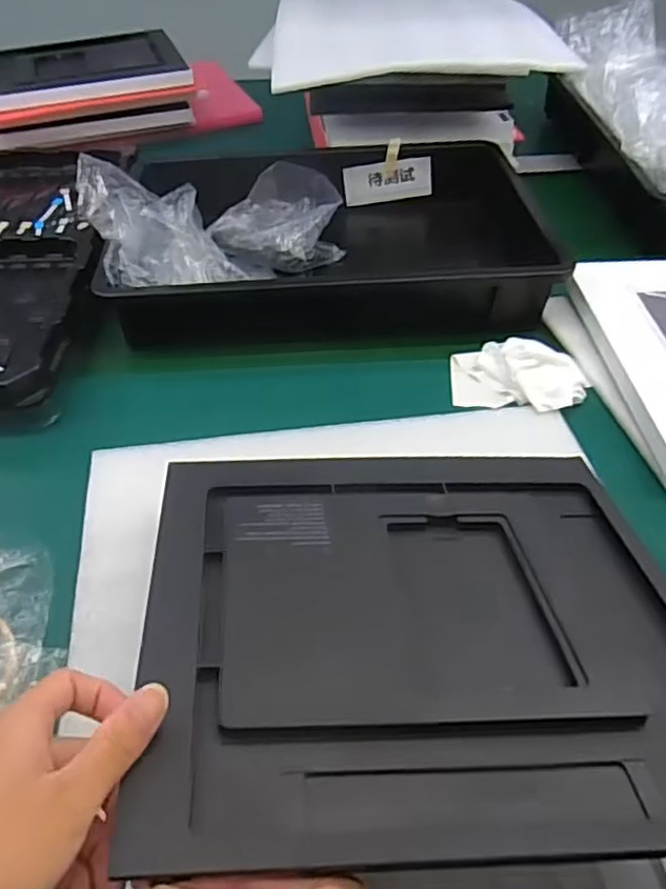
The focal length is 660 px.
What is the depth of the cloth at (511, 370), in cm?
57.7
